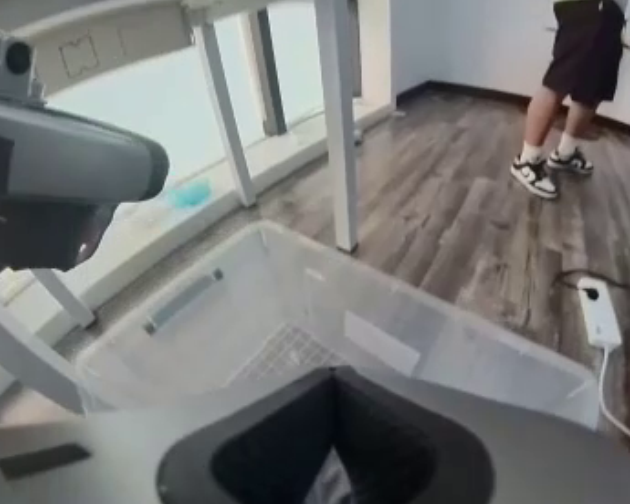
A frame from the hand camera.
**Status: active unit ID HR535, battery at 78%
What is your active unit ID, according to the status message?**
It's HR535

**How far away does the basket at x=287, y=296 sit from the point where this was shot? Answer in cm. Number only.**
65

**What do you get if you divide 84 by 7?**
Dividing 84 by 7 gives 12.

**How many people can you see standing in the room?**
Just one person

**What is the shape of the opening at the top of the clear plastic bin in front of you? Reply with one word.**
Rectangular

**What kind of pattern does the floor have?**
Wood-grain planks

